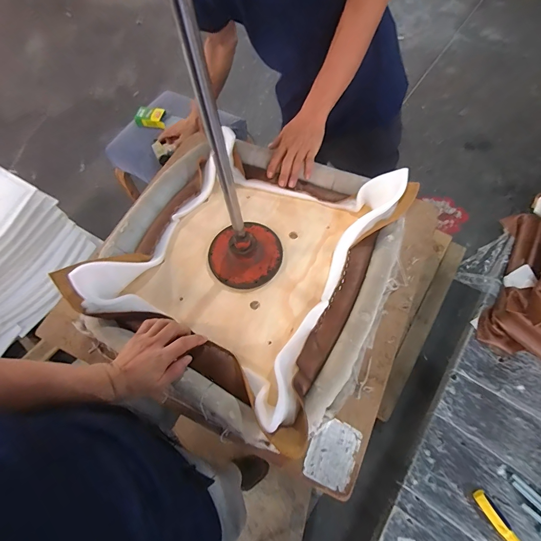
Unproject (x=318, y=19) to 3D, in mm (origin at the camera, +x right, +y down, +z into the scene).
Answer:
(95, -492, 654)

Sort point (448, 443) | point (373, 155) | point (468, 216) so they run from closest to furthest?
1. point (448, 443)
2. point (373, 155)
3. point (468, 216)

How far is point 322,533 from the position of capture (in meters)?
1.374

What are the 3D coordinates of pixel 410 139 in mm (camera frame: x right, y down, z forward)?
(944, -885, 2262)

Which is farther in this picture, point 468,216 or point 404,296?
point 468,216

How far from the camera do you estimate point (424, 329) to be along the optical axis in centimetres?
158.6

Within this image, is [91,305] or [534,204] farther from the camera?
[534,204]

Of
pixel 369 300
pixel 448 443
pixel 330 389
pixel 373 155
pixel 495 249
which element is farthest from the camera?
pixel 495 249

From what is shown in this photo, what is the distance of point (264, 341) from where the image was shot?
1.972 ft

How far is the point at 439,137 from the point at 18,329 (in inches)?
105.93

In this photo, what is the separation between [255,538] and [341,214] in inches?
44.43

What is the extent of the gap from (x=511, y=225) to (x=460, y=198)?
3.693 feet

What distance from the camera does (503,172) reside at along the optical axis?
6.805ft

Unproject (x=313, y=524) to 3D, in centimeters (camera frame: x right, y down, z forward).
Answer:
(18.0, 107.1, 140.8)

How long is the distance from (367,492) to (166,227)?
53.90 inches

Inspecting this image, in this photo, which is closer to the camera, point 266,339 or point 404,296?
point 266,339

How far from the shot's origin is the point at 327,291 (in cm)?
62.0

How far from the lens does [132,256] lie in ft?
2.136

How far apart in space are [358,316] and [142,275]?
16.65 inches

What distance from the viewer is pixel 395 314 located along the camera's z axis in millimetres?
654

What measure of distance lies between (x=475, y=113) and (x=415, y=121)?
35.9 cm

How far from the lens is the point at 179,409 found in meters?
0.612

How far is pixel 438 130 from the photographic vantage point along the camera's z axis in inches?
88.68
